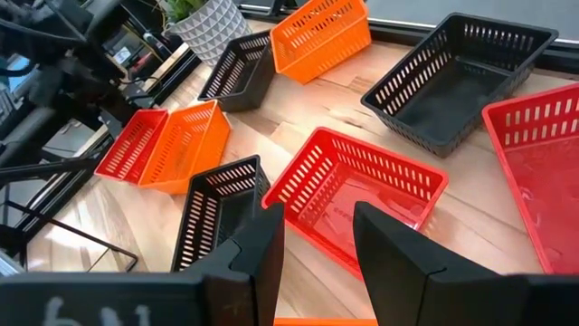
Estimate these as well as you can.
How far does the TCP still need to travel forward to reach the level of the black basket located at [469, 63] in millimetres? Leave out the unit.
286
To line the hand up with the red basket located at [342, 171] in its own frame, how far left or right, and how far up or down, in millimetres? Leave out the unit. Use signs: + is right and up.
48, -80
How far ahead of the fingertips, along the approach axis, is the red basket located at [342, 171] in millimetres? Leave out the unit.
241
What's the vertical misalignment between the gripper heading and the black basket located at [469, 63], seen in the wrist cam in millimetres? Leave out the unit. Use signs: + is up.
44
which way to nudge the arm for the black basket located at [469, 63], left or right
right
